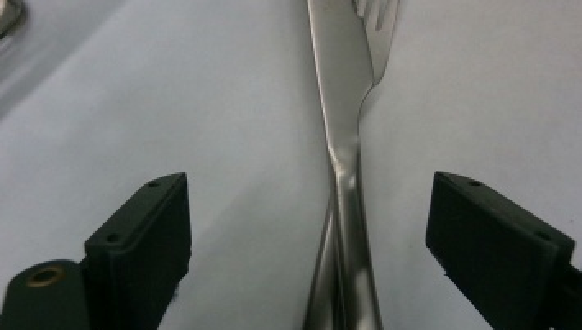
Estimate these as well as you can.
> Give me the depth of the spot at x=363, y=15.
Approximately 14.6 cm
> How far away does the knife at x=340, y=79 sit from the point where this was shot?
Approximately 12.5 cm
> If I'm looking through this camera, how far away is the spot at x=356, y=56?
Approximately 12.8 cm
> For this image, determine the depth of the spot at x=10, y=33.
Approximately 13.8 cm
> Estimate depth: the spot at x=259, y=110.
Approximately 13.7 cm
> Of the spot at x=112, y=104 and the spot at x=495, y=294, is the latter farther from the camera? True or false?
False
> Tell me how far into the scene the spot at x=31, y=168 sits, measured from the camera.
Approximately 13.0 cm
